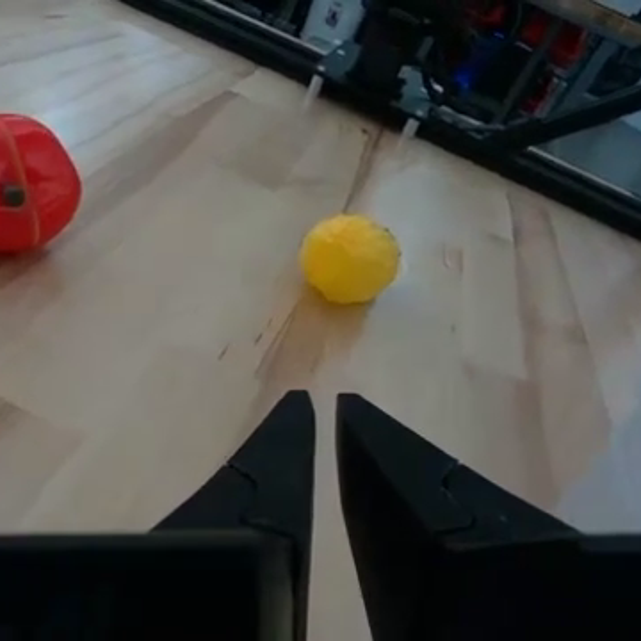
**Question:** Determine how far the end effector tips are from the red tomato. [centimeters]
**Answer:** 17.8

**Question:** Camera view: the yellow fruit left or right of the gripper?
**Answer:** right

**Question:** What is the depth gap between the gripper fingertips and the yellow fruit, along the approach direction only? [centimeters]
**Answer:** 18.5

